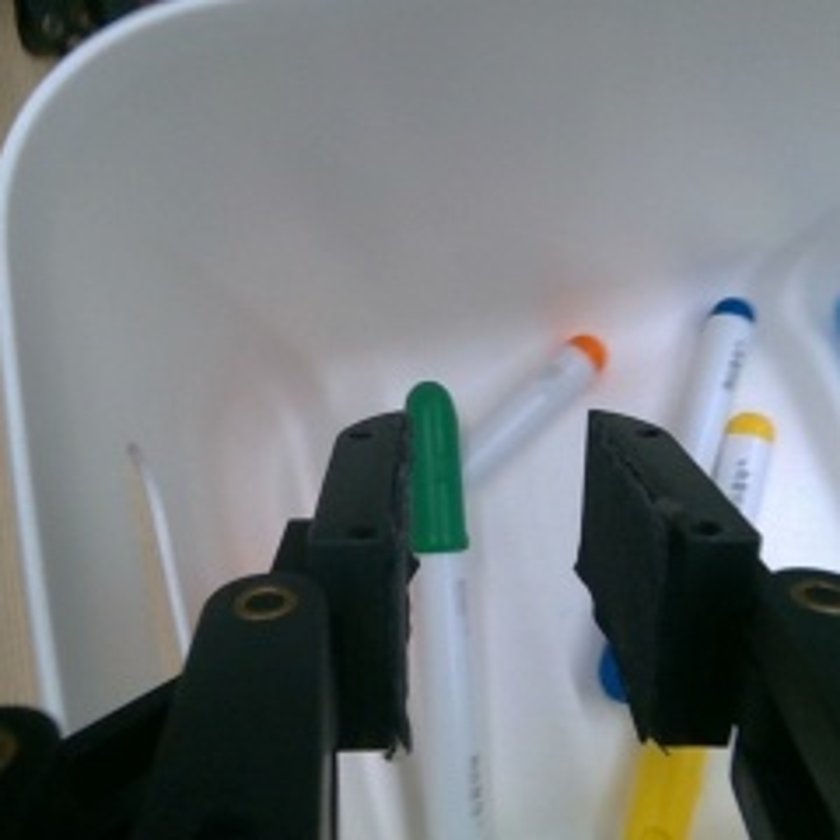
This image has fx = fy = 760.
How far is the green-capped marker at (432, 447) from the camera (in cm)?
23.4
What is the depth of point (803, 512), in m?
0.247
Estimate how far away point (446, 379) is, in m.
0.244
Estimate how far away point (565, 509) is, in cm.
24.0
